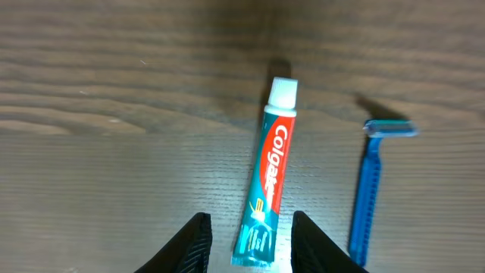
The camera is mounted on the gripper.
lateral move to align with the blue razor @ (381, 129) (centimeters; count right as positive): +9.3
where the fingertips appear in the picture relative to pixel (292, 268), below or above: above
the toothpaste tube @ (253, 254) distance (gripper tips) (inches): 3.8
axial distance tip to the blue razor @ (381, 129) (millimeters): 81
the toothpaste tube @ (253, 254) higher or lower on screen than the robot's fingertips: lower
